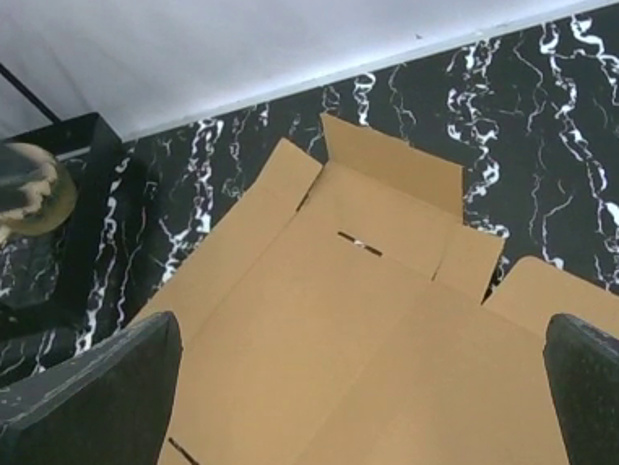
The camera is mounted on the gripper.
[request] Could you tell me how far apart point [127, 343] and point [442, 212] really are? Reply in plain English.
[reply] Taking depth into account, point [127, 343] and point [442, 212] are 522mm apart.
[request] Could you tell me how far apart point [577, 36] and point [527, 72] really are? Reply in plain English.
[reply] Taking depth into account, point [577, 36] and point [527, 72] are 71mm apart.
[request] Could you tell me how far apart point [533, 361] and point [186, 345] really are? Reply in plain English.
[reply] Taking depth into account, point [533, 361] and point [186, 345] are 340mm apart.
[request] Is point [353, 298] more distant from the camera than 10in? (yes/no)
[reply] Yes.
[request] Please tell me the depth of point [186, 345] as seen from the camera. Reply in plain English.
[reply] Measured from the camera, point [186, 345] is 649mm away.
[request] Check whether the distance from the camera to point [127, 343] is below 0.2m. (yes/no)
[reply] Yes.
